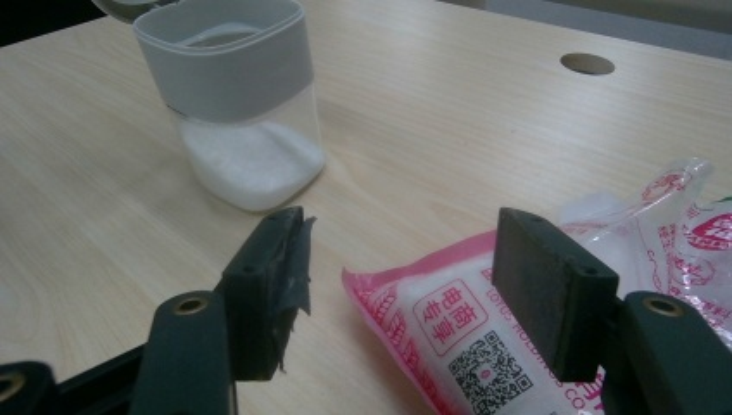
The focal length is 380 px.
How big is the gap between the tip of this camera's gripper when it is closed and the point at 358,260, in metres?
0.099

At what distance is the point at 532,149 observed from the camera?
27.4 centimetres

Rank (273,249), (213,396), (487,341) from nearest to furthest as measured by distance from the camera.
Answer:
(213,396) → (273,249) → (487,341)

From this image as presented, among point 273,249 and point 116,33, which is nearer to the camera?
point 273,249

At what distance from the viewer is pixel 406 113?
0.311 metres

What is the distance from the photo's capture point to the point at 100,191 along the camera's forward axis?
0.834ft

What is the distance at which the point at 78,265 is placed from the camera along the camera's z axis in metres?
0.211

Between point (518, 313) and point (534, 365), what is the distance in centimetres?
3.8

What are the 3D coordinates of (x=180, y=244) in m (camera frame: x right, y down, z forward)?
(-0.108, 0.022, 0.219)

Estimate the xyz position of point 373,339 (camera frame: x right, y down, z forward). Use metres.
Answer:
(0.004, 0.062, 0.176)

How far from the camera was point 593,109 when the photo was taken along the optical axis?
1.017ft

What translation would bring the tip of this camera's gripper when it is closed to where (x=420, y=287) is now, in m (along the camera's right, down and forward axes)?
(0.014, 0.027, 0.044)

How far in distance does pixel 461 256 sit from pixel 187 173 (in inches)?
7.92

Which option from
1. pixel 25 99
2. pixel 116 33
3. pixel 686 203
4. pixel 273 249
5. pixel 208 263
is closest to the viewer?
pixel 273 249

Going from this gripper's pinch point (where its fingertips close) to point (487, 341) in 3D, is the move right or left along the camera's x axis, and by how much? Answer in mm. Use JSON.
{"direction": "right", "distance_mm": 32}

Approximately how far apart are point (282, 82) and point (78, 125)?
0.769 feet

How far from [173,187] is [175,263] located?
68mm

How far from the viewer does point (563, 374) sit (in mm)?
73

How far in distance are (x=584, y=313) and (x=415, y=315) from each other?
0.087m

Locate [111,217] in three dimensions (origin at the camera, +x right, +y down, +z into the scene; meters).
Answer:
(-0.161, 0.006, 0.236)

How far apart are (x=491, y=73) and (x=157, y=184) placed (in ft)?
0.995

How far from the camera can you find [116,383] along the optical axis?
0.207 ft

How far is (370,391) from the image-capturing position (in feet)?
0.525

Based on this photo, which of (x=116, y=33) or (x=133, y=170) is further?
(x=116, y=33)

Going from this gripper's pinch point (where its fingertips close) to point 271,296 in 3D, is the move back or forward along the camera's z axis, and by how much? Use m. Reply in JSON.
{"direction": "back", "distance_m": 0.039}

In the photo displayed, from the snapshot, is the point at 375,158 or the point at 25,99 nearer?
the point at 375,158

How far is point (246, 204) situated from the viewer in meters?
0.229
